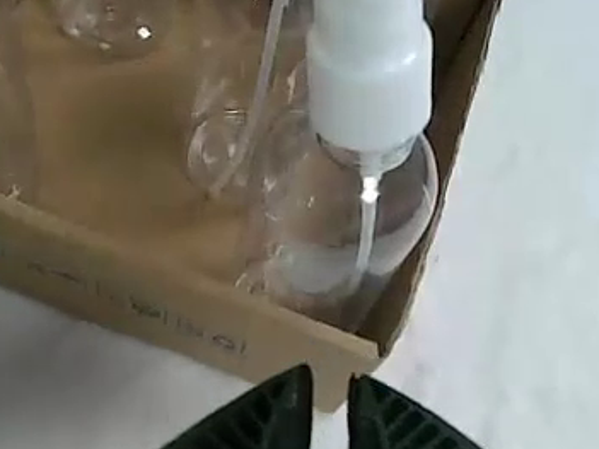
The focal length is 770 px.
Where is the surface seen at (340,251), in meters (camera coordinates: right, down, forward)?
(0.010, 0.007, 0.196)

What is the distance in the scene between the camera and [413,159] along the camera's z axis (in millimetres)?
180

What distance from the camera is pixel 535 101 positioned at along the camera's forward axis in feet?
1.062

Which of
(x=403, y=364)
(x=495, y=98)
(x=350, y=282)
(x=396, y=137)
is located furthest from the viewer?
(x=495, y=98)

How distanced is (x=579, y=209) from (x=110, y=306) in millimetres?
185

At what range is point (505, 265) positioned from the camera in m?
0.283

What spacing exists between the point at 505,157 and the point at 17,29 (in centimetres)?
18.6

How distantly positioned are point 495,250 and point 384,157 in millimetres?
128

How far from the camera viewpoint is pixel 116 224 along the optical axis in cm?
25.5

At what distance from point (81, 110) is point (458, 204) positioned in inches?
5.49

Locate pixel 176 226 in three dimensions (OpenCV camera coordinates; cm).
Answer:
(-4.0, 0.1, 25.8)

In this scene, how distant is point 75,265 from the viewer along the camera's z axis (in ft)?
0.697

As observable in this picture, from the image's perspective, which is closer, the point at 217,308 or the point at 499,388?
the point at 217,308

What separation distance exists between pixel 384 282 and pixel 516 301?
0.297ft

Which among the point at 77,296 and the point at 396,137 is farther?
the point at 77,296

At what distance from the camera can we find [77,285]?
22.3 cm

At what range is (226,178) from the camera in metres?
0.266

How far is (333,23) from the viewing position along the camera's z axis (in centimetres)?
15.0

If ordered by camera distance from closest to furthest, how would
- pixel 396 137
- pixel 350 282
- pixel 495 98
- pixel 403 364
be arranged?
pixel 396 137
pixel 350 282
pixel 403 364
pixel 495 98

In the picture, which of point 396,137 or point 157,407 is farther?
point 157,407

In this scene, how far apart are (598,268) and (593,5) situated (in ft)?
0.452

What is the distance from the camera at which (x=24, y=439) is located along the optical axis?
22.3 centimetres

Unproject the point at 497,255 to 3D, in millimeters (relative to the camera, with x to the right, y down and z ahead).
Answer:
(74, 11, 284)
